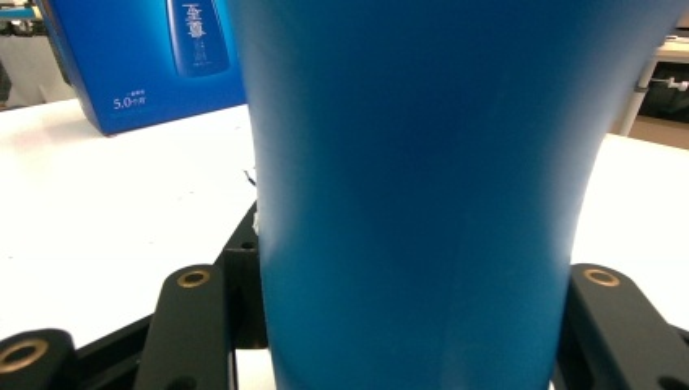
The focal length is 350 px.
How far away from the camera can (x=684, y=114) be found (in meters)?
2.117

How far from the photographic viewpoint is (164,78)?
39.9 cm

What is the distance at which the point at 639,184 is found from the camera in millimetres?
266

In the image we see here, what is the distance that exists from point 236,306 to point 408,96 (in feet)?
0.211

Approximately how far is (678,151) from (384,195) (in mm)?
401

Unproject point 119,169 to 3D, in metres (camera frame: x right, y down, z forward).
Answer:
(-0.199, -0.022, 0.312)

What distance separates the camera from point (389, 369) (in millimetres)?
59

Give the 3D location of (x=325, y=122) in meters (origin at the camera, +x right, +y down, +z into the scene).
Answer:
(-0.002, -0.009, 0.045)

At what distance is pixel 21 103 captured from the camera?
229.0 centimetres

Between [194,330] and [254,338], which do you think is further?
[254,338]

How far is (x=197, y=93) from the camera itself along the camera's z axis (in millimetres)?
431

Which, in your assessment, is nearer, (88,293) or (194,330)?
(194,330)

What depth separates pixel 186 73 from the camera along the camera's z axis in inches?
16.24

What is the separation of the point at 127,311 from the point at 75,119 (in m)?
0.398

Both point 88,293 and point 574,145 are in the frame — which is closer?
point 574,145

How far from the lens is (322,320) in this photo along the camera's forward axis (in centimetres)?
6.0

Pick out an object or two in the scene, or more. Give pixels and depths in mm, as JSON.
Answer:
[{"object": "blue wall", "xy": [415, 195], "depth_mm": 47}]

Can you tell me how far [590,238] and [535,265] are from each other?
0.644 feet
